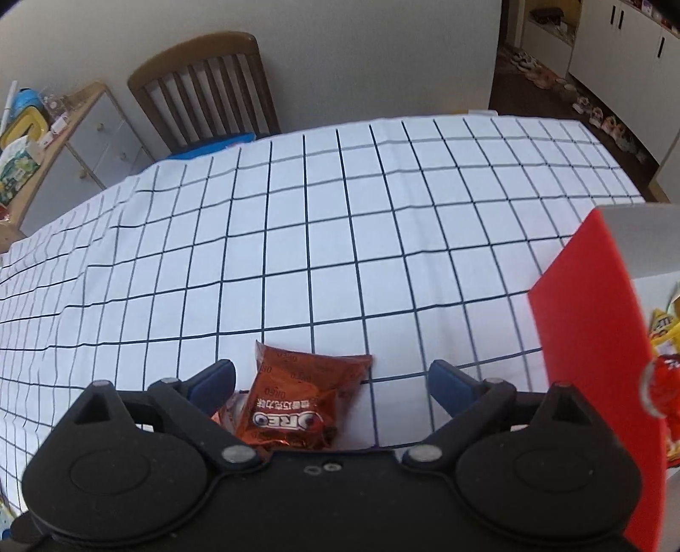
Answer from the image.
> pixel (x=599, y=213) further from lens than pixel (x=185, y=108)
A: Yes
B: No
B
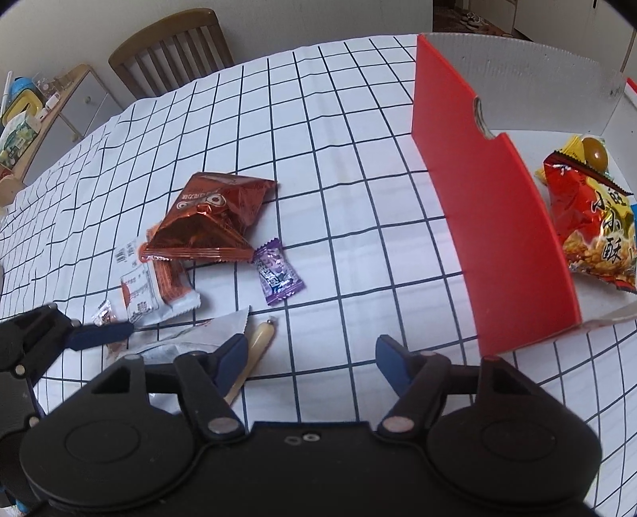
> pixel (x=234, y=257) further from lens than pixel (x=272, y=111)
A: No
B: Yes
A
